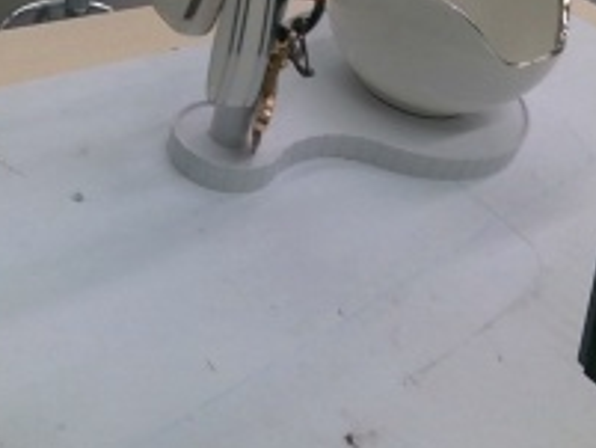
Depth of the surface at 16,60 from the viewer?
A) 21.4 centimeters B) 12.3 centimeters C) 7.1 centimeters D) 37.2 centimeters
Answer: D
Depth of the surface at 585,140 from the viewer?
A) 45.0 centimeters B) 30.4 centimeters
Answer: A
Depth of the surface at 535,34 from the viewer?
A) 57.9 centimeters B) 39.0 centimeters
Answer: B
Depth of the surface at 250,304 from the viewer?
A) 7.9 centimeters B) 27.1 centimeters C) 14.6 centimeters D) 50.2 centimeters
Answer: B
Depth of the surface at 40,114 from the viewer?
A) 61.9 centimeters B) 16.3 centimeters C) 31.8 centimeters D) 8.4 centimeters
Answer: C
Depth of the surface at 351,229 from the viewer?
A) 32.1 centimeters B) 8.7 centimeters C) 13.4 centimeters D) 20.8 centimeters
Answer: A
